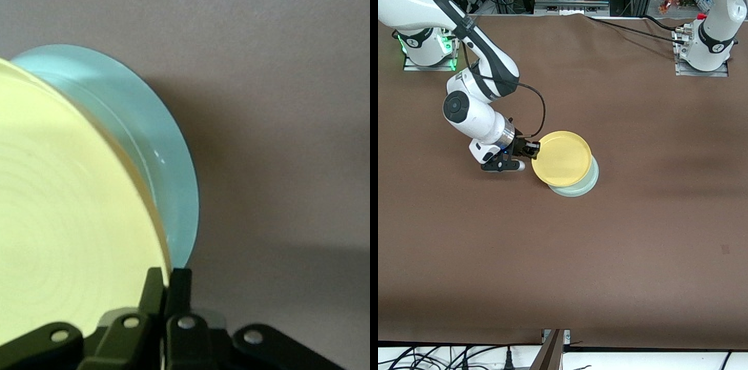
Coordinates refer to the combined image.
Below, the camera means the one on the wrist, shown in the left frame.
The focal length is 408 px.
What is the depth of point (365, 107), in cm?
19.0
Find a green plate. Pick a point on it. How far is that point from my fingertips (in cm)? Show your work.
Where the fingertips would meet: at (172, 294), depth ≈ 16.4 cm
Green plate: at (159, 157), depth ≈ 22.1 cm
Forward = object depth − fingertip depth = 22.1 − 16.4 = 5.7 cm
Right of the fingertips ≈ -1.0 cm
Down from the fingertips ≈ -5.4 cm
Total distance = √(forward² + right² + down²) = √(5.7² + (-1.0)² + (-5.4)²) = 7.9 cm
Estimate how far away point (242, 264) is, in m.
0.23
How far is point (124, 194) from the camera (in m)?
0.17
